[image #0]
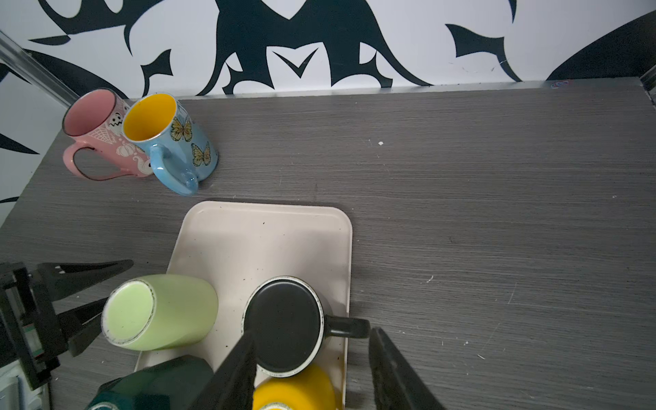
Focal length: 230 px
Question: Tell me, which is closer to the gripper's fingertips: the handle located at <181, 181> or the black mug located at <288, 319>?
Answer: The black mug

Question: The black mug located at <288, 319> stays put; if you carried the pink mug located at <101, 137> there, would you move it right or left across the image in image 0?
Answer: Right

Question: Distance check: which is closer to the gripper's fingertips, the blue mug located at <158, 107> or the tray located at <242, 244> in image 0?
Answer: The tray

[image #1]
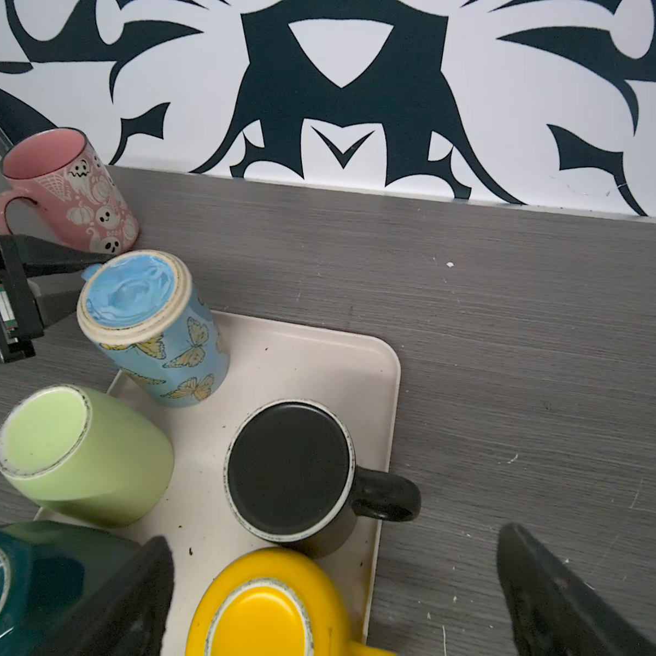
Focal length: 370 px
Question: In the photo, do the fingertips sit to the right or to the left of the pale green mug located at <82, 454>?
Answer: Right

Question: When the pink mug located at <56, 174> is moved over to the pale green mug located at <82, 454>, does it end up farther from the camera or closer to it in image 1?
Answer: Closer

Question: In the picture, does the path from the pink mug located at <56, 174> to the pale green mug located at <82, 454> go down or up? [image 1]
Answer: Down

